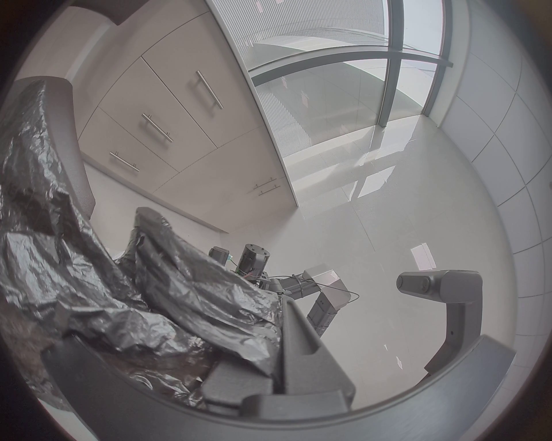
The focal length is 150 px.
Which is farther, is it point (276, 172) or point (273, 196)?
point (273, 196)

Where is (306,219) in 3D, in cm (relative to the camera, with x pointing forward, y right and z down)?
(118.5, 24.9, -2.1)

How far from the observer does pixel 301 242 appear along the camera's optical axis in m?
1.134

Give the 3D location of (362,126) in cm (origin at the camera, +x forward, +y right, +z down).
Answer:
(128.7, 92.9, -101.9)

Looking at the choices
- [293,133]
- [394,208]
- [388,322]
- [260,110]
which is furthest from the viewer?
[293,133]

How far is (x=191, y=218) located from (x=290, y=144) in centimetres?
109.0

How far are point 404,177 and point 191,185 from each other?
1.620 m

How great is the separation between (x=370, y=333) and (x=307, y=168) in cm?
144.1

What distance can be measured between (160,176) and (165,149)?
160 mm

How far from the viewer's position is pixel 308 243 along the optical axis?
3.656 feet

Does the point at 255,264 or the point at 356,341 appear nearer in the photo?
the point at 255,264

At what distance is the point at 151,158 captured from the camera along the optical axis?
48.0cm

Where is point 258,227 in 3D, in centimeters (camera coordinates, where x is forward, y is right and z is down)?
(128.9, -15.0, 4.7)

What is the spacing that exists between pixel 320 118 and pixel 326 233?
99.3 centimetres

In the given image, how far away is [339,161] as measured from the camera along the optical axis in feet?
4.165

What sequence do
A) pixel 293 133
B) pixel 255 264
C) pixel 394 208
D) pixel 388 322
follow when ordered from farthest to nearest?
pixel 293 133 > pixel 394 208 > pixel 388 322 > pixel 255 264

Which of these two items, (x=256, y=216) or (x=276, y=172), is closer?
(x=276, y=172)

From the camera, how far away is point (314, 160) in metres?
1.351

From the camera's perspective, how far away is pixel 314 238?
3.661 ft

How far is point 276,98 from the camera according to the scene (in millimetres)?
849

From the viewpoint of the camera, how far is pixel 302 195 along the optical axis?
4.146 ft

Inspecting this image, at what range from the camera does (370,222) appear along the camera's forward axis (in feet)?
3.345

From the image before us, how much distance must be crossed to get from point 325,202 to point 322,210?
0.076 m
